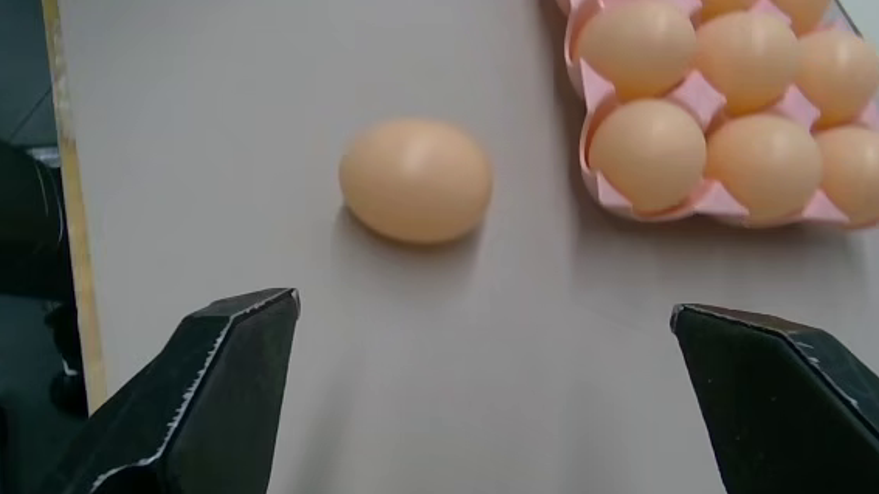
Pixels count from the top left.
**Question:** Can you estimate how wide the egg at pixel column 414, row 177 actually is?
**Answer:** 4.6 cm

